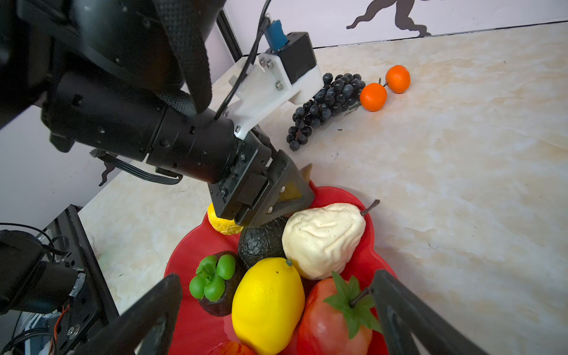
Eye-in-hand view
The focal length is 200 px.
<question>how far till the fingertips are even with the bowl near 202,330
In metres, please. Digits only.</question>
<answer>0.062</answer>
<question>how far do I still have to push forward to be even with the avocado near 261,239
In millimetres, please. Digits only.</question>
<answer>105</answer>
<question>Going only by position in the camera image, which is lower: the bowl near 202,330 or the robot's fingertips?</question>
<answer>The bowl near 202,330.</answer>
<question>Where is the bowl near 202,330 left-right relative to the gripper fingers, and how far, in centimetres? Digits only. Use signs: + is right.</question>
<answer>-8.5</answer>
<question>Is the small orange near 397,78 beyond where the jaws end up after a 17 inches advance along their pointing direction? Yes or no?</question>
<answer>No.</answer>
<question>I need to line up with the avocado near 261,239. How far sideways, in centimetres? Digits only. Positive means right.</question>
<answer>-1.9</answer>
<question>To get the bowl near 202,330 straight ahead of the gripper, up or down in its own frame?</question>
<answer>down</answer>
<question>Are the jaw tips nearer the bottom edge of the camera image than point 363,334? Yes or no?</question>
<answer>No.</answer>
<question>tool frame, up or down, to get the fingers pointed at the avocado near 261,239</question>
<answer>down</answer>
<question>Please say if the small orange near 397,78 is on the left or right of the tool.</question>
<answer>right</answer>
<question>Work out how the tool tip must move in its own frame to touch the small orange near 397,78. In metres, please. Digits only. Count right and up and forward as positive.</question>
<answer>(0.200, 0.069, 0.303)</answer>
